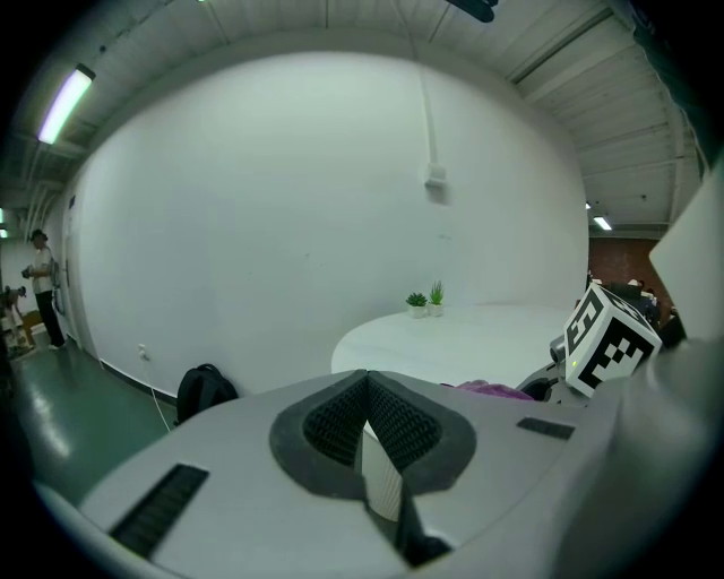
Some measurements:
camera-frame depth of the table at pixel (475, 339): 42.3 centimeters
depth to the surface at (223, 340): 65.3 centimeters
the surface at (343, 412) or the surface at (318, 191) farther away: The surface at (318, 191)
